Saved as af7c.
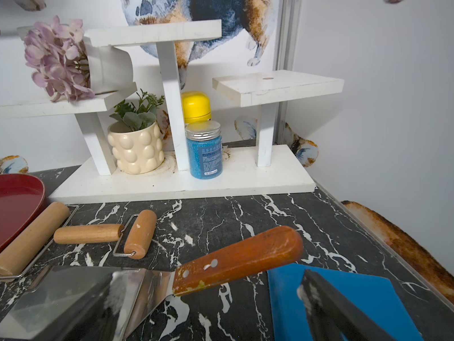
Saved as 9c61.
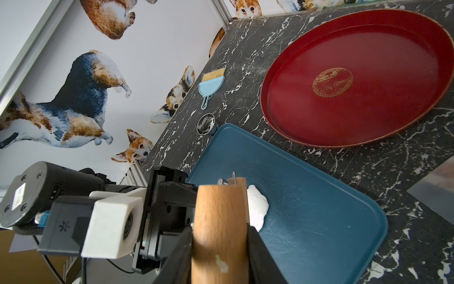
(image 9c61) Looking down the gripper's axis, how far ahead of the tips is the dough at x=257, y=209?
roughly 17.6 centimetres
